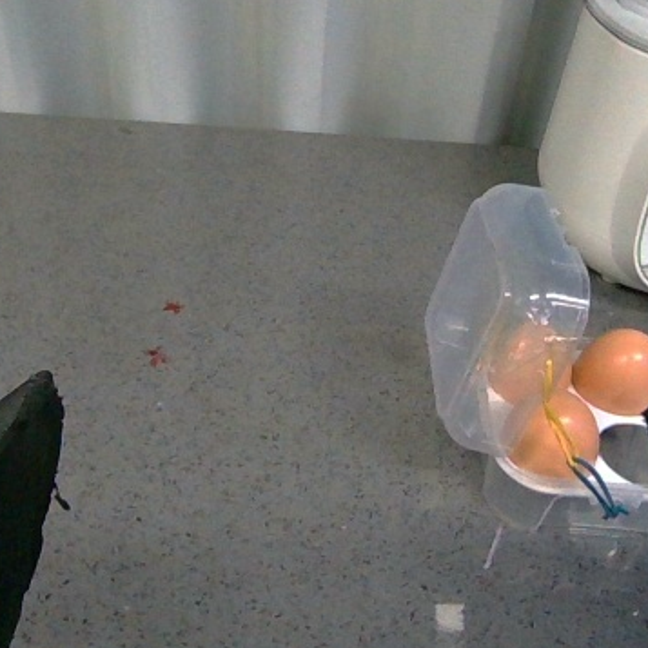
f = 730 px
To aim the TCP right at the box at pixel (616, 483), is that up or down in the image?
down
